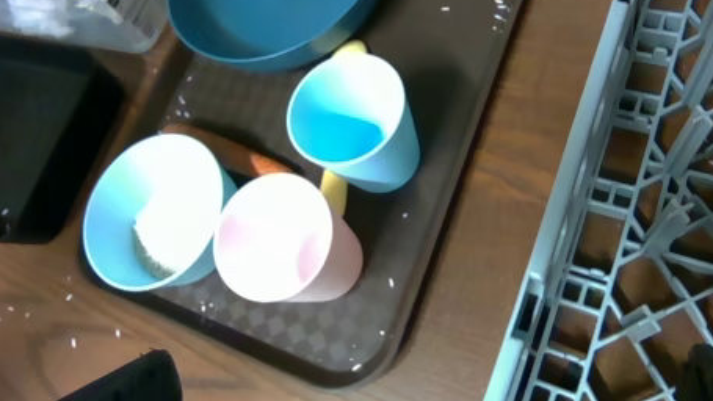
**Horizontal direction for moving the light blue cup located at [168, 166] to the black tray located at [436, 30]? (left/right)**
right

**gripper left or right of the pink cup located at [287, 248]?**
right

**When the light blue cup located at [168, 166] is moved to the black tray located at [436, 30], is the motion up or down in the image?**
up

**Picture-wise, does getting the light blue cup located at [168, 166] to the pink cup located at [287, 248] require moving it down or up?**
down

**Does moving the gripper forward 80 centimeters result in the fingertips stopping short of the black tray located at [436, 30]? Write 1 for yes and 0 for no.**
0

